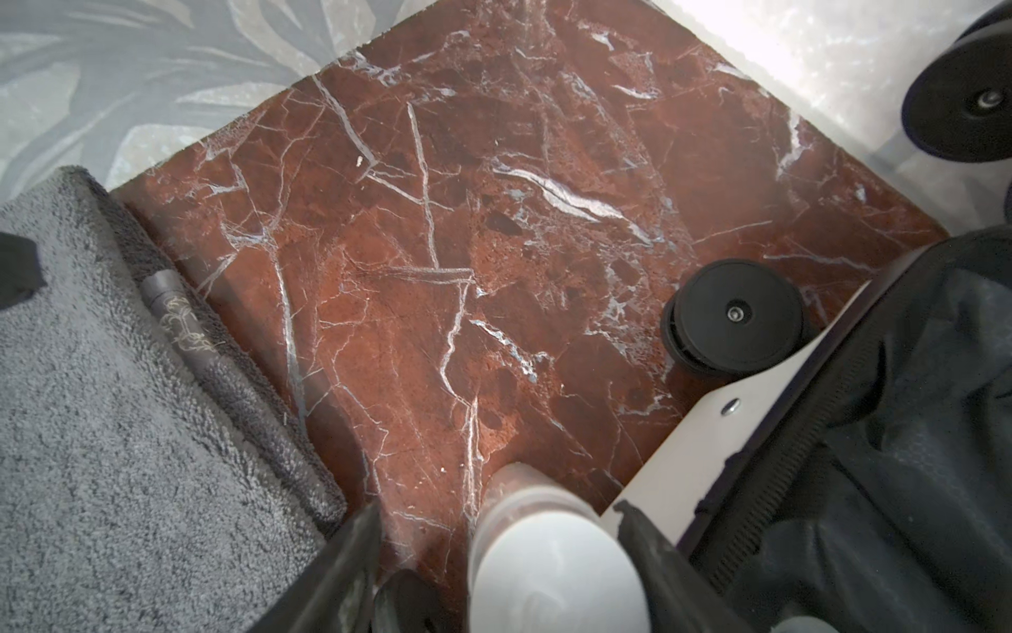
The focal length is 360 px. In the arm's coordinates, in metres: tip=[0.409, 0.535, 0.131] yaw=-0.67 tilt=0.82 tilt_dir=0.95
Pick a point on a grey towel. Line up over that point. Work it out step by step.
Grey towel: at (156, 533)
Where the gripper would land: (488, 523)
Offset right in the image ≈ -0.165 m
Offset up in the image ≈ -0.015 m
Image right, in the arm's axes = (cos(yaw), sin(yaw)) = (cos(-0.67), sin(-0.67)) = (0.784, -0.621)
Image up, in the arm's axes = (-sin(yaw), cos(yaw)) = (0.621, 0.784)
Move = offset right × image right + offset up × image up = -0.165 × (0.784, -0.621) + (-0.015) × (0.621, 0.784) = (-0.139, 0.091) m
New position = tip + move = (0.409, 0.535) + (-0.139, 0.091) = (0.270, 0.626) m
Length of the move = √((-0.139)² + 0.091²) = 0.166 m
Already lined up (within 0.02 m)? 0.166 ≥ 0.02, so no
